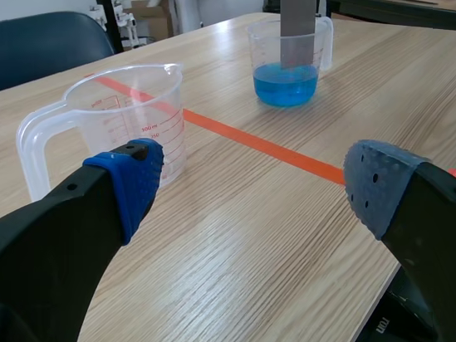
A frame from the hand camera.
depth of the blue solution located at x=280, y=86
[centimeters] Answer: The camera is 37.6 cm from the blue solution located at x=280, y=86.
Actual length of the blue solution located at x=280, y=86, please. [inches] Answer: Somewhere around 2.9 in.
